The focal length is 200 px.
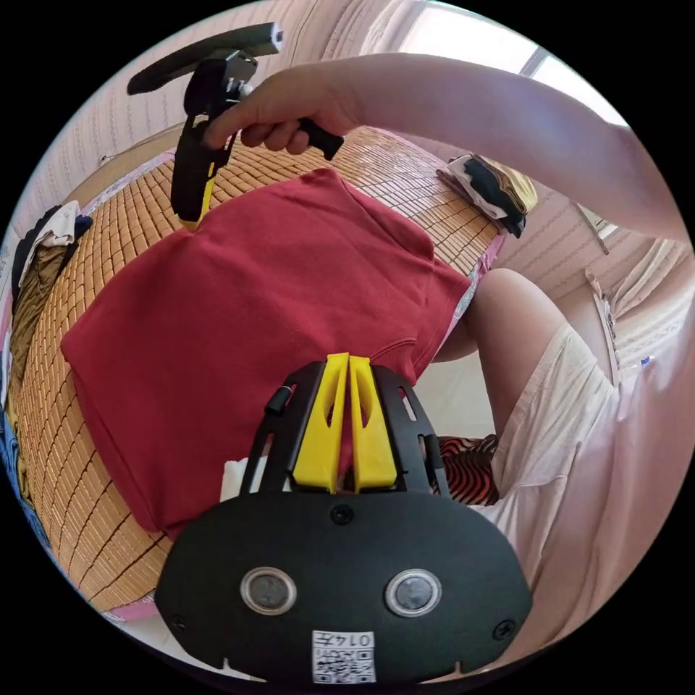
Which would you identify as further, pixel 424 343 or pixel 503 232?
pixel 503 232

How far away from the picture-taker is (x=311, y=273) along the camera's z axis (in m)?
0.203

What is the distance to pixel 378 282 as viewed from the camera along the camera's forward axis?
0.219 metres

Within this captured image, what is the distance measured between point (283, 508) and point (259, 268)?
20.2cm

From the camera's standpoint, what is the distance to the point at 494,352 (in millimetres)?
296

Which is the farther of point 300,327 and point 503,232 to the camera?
point 503,232

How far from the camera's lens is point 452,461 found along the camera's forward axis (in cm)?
28.5

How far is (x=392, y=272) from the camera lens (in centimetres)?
22.8

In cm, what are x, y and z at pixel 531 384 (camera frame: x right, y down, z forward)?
(24.7, 3.9, 20.8)

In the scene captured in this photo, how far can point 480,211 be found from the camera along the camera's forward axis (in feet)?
1.541

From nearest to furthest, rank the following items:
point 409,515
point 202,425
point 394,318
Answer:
point 409,515, point 202,425, point 394,318

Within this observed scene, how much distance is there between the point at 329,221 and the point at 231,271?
0.436ft

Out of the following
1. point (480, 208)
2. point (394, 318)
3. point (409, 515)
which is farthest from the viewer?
point (480, 208)

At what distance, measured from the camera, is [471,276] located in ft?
1.093

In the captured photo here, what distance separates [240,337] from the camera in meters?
0.169

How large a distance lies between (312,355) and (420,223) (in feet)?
1.135

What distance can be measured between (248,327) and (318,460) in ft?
0.481

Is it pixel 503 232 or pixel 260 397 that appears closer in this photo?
pixel 260 397

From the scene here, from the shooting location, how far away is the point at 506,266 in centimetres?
119.9

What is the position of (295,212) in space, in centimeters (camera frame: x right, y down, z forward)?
(-6.7, -17.5, 21.0)

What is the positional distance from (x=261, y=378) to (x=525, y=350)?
351mm

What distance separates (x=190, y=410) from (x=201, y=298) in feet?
0.342

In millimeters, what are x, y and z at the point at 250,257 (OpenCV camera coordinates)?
(-103, -101, 182)
